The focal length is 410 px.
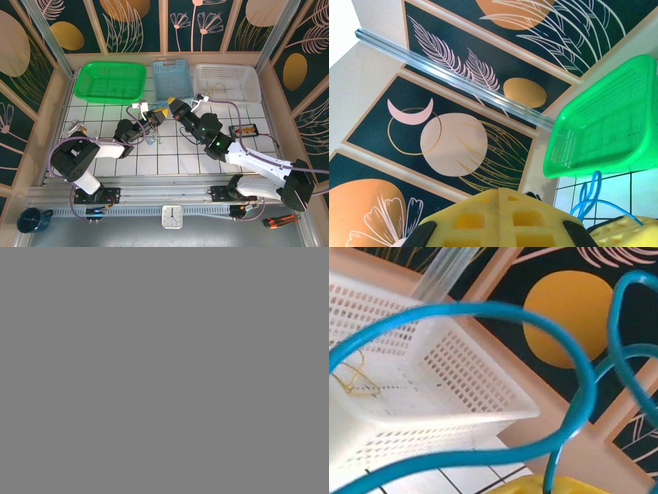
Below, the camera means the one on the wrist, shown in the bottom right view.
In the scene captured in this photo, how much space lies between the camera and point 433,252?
782mm

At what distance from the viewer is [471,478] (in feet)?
1.784

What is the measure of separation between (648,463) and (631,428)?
0.062m

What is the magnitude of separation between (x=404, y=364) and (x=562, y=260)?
33.1cm

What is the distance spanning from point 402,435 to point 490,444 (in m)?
0.289

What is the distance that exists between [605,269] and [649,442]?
30.3 cm

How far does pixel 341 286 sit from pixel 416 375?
0.653ft

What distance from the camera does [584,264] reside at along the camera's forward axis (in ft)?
2.329

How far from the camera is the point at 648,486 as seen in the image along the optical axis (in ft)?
2.151

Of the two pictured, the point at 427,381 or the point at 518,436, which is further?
the point at 518,436

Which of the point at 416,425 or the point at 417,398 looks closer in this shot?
the point at 416,425

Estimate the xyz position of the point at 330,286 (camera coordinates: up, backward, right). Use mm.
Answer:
(105, -520, -199)

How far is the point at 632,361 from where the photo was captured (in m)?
0.671

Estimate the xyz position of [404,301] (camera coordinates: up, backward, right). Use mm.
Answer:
(104, -624, -132)

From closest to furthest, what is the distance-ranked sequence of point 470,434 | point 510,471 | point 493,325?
point 470,434 → point 510,471 → point 493,325

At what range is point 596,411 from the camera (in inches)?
27.45

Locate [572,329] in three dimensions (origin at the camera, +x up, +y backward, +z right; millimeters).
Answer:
(73, -718, 140)

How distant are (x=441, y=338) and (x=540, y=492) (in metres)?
0.614

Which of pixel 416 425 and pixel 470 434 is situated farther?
pixel 470 434

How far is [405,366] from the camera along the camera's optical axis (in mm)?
678

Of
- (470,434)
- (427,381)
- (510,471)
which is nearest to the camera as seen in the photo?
(470,434)

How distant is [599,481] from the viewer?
68.9 cm

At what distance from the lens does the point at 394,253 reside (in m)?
0.717
